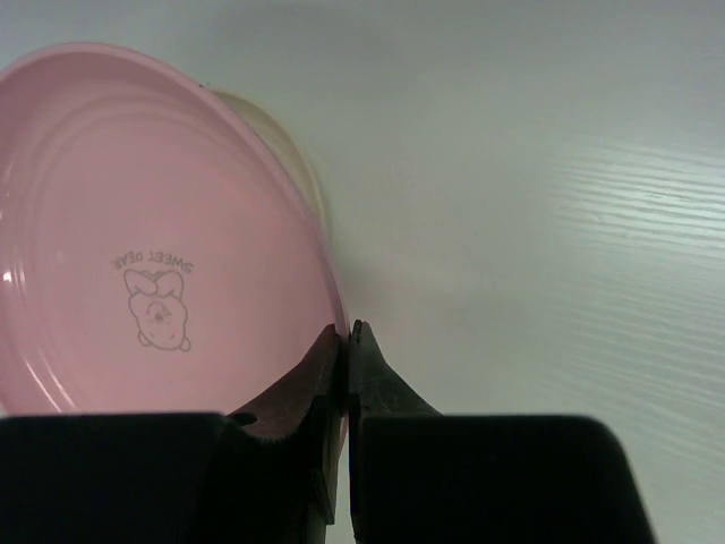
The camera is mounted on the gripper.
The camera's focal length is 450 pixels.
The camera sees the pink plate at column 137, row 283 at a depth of 19 centimeters.
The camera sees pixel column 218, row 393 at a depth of 19 centimeters.
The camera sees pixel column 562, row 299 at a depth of 23 centimeters.
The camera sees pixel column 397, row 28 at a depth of 26 centimeters.
